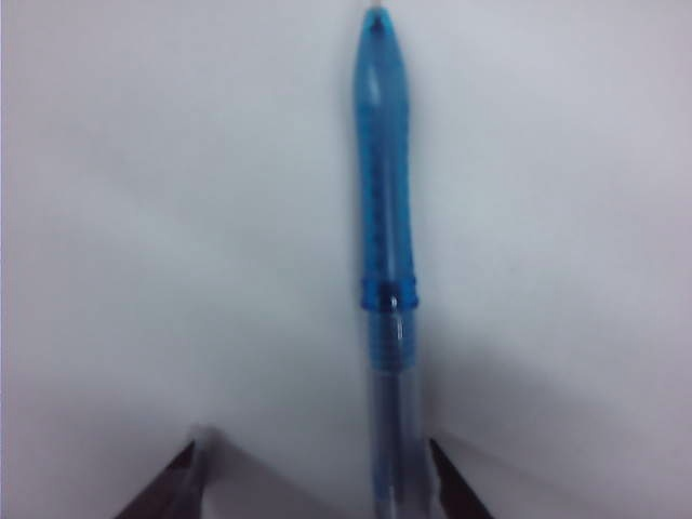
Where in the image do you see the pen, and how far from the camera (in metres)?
(388, 271), 0.094 metres

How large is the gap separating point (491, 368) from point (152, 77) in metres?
0.087

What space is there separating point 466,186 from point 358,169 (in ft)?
0.070

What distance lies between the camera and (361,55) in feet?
0.292

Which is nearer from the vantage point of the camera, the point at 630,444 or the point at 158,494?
the point at 158,494

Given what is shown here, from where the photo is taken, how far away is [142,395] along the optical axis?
10.2cm

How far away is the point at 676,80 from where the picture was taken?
0.304ft

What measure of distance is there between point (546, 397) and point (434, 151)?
5.7 centimetres

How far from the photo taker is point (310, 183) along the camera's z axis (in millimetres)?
95

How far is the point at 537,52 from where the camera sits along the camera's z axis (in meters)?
0.091

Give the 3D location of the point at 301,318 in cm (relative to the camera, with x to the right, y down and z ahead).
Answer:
(-1.0, 1.2, 10.0)

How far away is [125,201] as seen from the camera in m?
0.095

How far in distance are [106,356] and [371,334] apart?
5.4cm

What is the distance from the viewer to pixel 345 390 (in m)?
0.103

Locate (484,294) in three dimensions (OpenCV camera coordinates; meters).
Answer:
(0.027, 0.007, 0.100)

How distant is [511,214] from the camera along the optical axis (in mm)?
97
